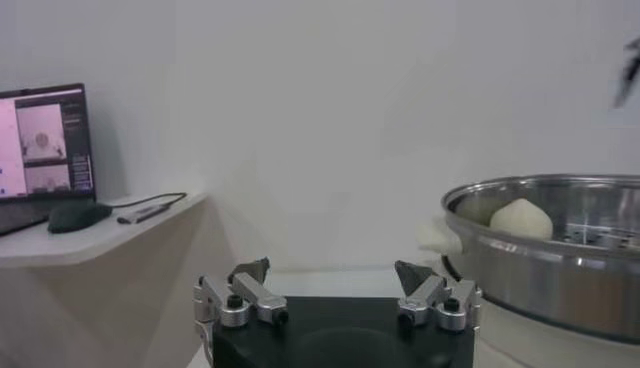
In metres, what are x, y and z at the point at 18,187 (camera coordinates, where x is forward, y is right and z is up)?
(0.759, -0.706, -0.005)

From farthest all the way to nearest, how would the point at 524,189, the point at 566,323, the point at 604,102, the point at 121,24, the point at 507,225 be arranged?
the point at 121,24, the point at 604,102, the point at 524,189, the point at 507,225, the point at 566,323

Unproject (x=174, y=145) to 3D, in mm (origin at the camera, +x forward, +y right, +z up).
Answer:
(733, -329, 89)

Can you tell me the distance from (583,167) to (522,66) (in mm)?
232

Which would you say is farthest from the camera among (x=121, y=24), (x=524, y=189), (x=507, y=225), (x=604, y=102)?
(x=121, y=24)

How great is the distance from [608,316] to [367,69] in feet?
1.801

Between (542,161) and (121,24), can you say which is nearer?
(542,161)

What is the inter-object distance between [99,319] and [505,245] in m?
0.970

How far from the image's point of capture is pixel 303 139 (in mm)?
698

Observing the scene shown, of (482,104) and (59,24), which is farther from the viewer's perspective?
(59,24)

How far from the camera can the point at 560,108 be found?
0.630 metres

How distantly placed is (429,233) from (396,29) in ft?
1.493

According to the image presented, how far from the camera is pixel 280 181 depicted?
2.359 ft

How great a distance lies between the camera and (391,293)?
0.623 meters

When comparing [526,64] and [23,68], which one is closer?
[526,64]

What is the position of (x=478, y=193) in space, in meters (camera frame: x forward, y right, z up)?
(0.458, 0.219, -0.011)

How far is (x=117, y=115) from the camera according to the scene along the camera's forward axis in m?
0.739

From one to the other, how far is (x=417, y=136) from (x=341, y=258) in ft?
1.014

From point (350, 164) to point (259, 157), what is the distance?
197mm

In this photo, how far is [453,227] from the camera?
1.127 feet

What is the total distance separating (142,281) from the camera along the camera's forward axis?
805mm

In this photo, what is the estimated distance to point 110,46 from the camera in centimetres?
71.8

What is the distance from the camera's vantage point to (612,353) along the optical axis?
238 mm
